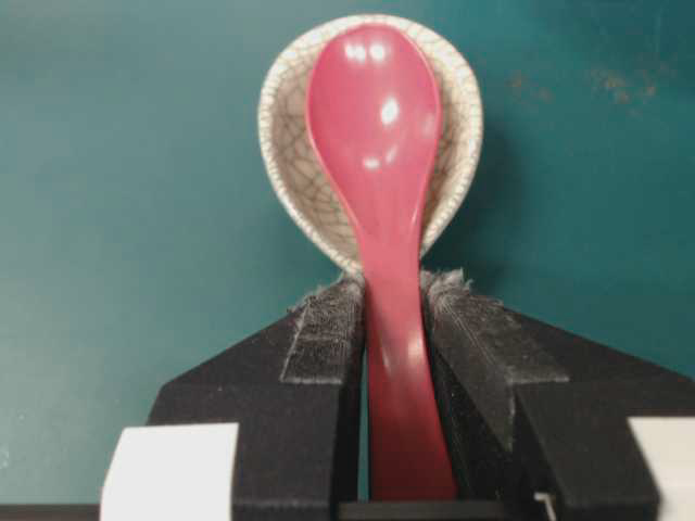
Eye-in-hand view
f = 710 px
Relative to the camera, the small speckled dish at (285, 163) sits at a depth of 194 mm.
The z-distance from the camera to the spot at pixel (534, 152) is 222 mm.
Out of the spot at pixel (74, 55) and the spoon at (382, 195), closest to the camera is the spoon at (382, 195).
